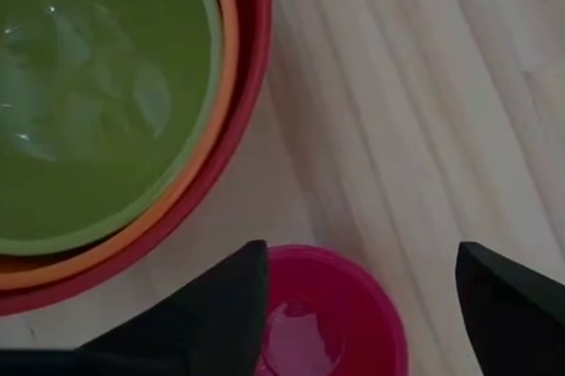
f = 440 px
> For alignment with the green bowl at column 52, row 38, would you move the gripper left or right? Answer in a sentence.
In this image, the green bowl at column 52, row 38 sits on the gripper's left.
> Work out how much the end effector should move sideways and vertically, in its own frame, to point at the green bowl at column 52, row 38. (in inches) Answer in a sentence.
The sideways and vertical offset from the gripper's axis to the green bowl at column 52, row 38 is 6.9 inches left and 1.8 inches up.
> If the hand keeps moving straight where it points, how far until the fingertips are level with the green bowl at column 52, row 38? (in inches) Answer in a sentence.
Along where the gripper points, the separation between its tips and the green bowl at column 52, row 38 is 7.4 inches.
